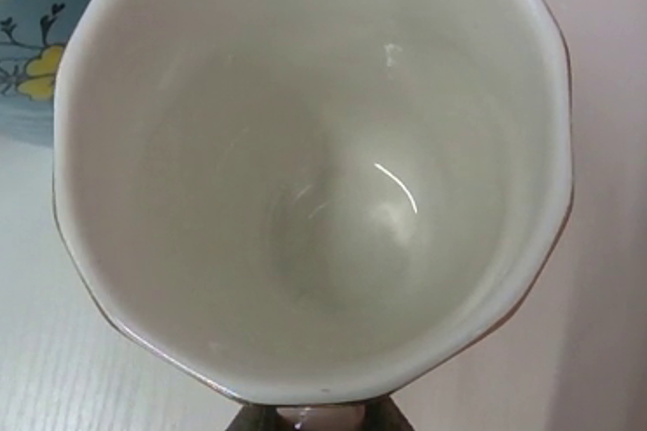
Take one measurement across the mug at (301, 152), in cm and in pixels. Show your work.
Physical span ~ 7.9 cm
Endpoints: (54, 152), (571, 152)
Span in the image = 571 - 54 = 517 px
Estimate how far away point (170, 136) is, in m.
0.134
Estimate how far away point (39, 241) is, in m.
0.229
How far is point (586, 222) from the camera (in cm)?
22.8
